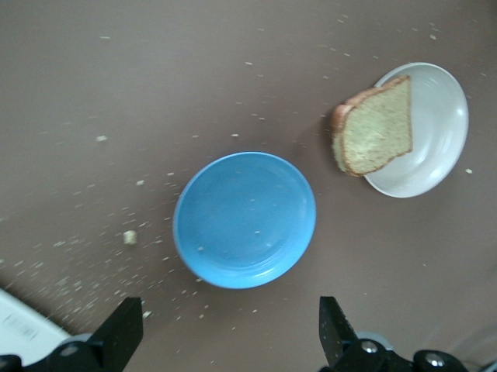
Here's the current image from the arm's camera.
range to the slice from gripper tips ... 322 mm
